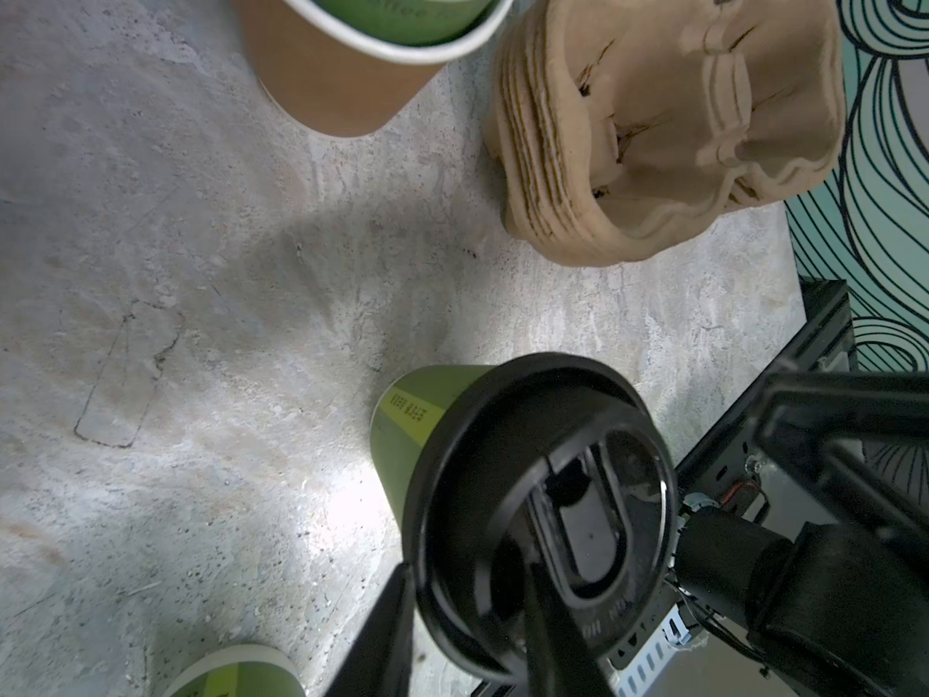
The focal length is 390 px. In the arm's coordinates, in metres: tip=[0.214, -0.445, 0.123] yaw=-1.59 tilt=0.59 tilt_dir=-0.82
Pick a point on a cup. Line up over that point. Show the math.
Cup: pixel (341, 78)
Going straight down, the gripper lands at: (459, 584)
Offset right in the image: about -0.017 m
Offset up in the image: about 0.126 m
Image right, in the arm's axes = (cos(yaw), sin(yaw)) = (cos(-1.59), sin(-1.59)) = (-0.019, -1.000)
Image up, in the arm's axes = (-sin(yaw), cos(yaw)) = (1.000, -0.019)
Move = offset right * image right + offset up * image up = -0.017 * (-0.019, -1.000) + 0.126 * (1.000, -0.019) = (0.126, 0.015) m
Goal = tip + move = (0.214, -0.445) + (0.126, 0.015) = (0.340, -0.430) m
Length of the move = sqrt(0.126^2 + 0.015^2) = 0.127 m
Lined up before moving (within 0.02 m)? 0.127 >= 0.02, so no
